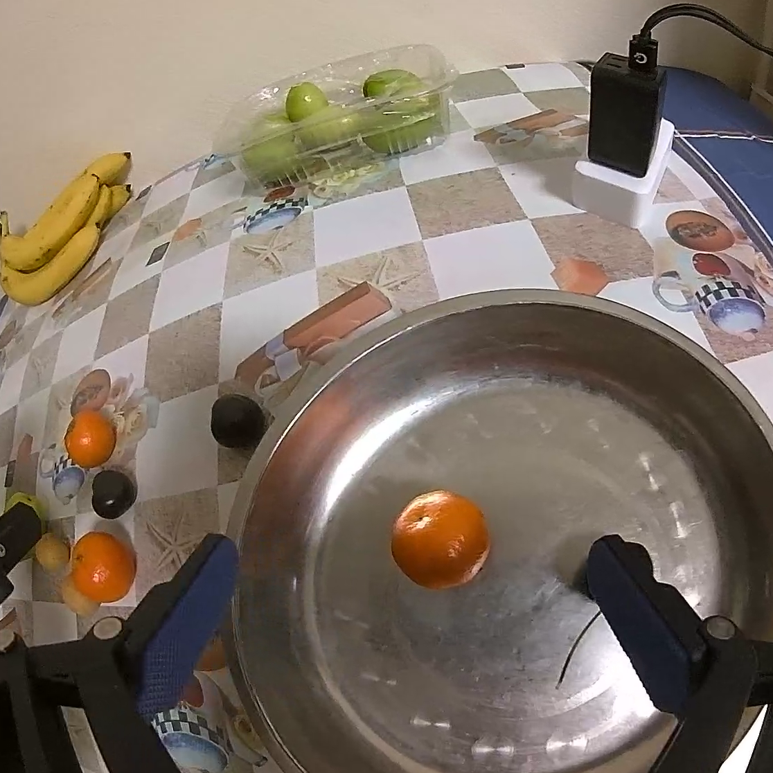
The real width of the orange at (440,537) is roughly 0.035 meters.
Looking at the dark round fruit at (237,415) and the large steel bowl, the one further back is the dark round fruit.
